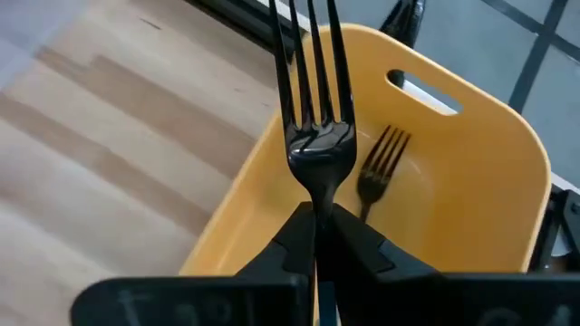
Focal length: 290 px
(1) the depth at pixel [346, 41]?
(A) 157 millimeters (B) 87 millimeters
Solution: (A)
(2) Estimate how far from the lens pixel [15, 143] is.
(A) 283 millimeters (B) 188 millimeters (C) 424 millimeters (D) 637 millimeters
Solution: (B)
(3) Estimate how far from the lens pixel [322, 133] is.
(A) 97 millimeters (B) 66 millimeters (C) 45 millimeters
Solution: (A)
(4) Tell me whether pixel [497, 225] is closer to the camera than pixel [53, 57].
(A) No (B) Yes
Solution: (B)
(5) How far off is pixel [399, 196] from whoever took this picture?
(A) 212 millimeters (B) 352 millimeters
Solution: (A)
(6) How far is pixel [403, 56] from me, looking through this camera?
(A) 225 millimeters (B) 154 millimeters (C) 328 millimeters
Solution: (B)
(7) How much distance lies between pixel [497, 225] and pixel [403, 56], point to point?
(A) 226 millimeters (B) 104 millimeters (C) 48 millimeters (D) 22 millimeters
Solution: (B)
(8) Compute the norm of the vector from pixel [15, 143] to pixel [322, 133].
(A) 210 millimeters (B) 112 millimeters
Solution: (A)
